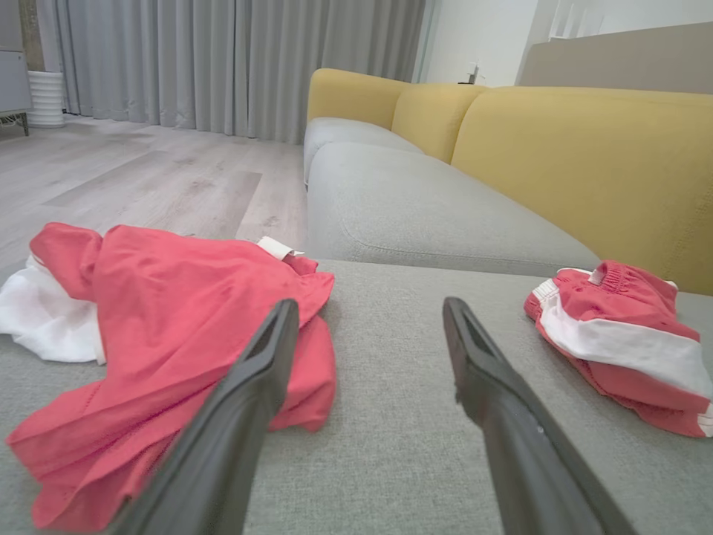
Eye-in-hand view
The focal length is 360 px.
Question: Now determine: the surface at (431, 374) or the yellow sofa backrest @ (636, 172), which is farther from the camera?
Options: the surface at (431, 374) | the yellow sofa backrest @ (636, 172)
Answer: the yellow sofa backrest @ (636, 172)

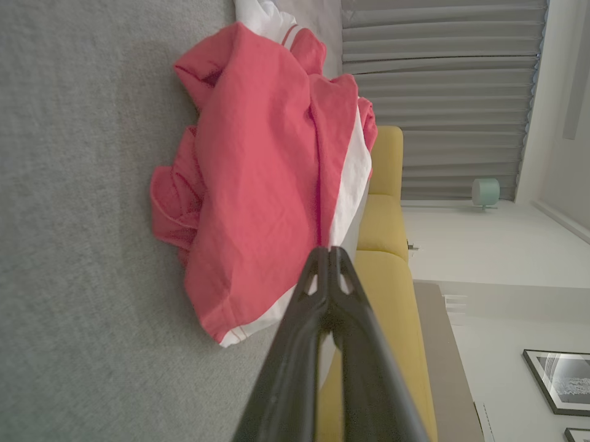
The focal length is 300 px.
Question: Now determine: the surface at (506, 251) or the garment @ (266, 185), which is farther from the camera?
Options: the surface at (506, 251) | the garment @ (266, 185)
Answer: the surface at (506, 251)

